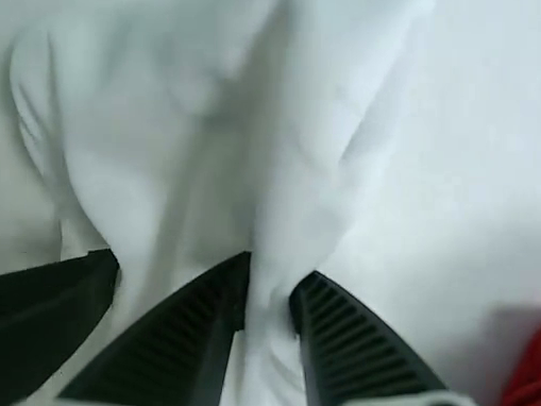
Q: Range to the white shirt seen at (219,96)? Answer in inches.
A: 5.9 in.
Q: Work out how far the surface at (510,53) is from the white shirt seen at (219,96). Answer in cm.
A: 10.0 cm.
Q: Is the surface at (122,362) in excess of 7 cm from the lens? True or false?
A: True.
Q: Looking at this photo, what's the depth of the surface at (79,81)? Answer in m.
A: 0.152 m.
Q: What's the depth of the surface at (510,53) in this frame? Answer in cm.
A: 16.1 cm.
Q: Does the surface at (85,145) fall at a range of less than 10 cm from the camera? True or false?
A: False.
